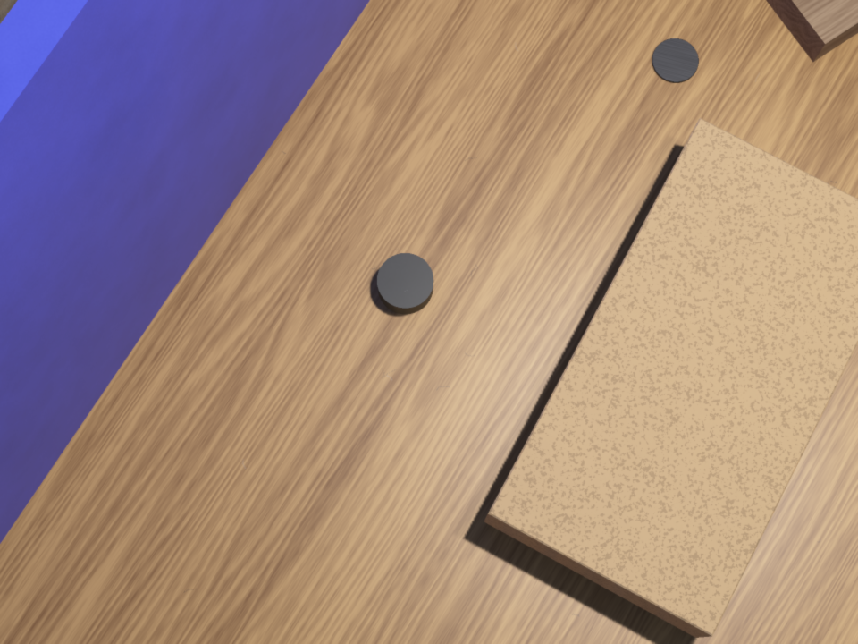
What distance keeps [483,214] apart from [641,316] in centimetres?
11.1

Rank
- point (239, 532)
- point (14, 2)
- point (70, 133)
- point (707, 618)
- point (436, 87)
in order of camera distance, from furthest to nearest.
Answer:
1. point (14, 2)
2. point (436, 87)
3. point (239, 532)
4. point (707, 618)
5. point (70, 133)

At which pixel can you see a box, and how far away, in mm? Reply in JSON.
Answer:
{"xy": [693, 384], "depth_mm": 777}

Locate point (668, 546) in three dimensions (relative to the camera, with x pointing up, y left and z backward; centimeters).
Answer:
(-10.9, -11.6, -76.0)

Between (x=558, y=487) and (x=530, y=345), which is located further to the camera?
(x=530, y=345)

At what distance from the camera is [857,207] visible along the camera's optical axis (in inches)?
31.37

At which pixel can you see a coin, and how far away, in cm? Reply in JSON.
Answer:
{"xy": [675, 60], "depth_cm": 86.0}

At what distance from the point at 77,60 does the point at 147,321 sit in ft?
0.937

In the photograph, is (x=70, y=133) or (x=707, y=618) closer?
(x=70, y=133)

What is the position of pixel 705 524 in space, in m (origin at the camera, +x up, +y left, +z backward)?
(-0.098, -0.134, -0.762)

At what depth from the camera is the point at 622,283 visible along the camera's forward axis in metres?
0.787

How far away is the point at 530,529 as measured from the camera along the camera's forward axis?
2.496ft

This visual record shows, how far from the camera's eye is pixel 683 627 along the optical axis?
782 millimetres

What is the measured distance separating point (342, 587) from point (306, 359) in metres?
0.120

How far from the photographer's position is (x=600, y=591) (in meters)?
0.801

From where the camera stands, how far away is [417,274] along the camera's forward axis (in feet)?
2.688

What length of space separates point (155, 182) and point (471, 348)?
0.204 meters

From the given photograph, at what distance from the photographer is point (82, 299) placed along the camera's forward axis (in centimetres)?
70.4

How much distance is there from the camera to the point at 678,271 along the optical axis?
789mm
